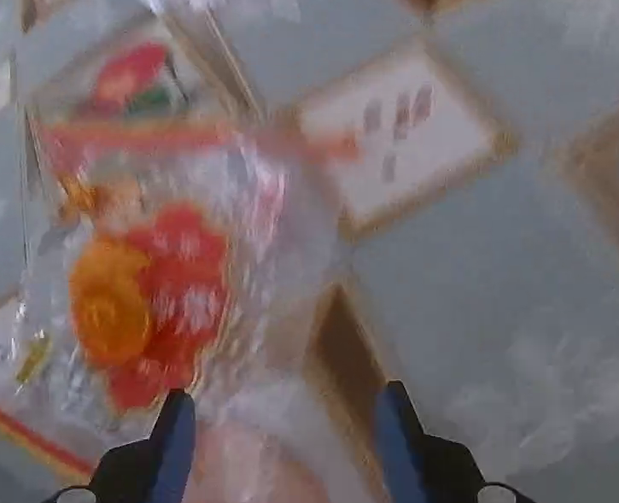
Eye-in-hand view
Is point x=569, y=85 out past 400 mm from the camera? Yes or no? no
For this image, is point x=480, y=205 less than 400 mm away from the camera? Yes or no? yes
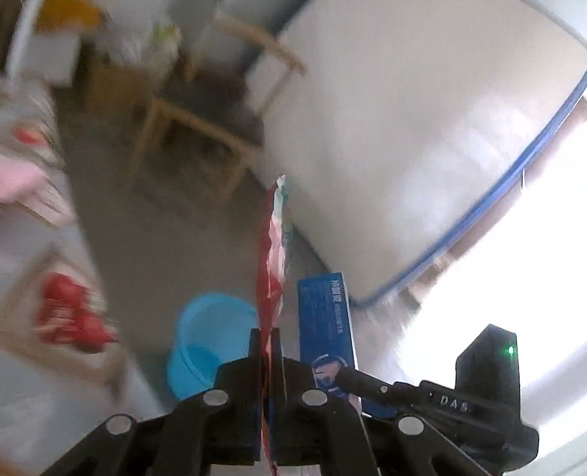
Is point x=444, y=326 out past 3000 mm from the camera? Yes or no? no
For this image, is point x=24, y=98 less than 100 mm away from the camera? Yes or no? no
